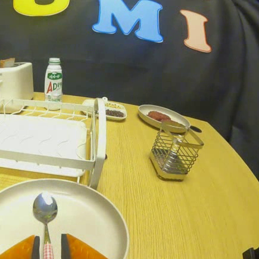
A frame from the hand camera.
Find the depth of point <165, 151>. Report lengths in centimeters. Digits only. 45.2
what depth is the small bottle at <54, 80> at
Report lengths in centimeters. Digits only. 55.4
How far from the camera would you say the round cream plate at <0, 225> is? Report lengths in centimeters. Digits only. 17.7
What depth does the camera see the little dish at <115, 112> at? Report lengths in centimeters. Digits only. 66.6
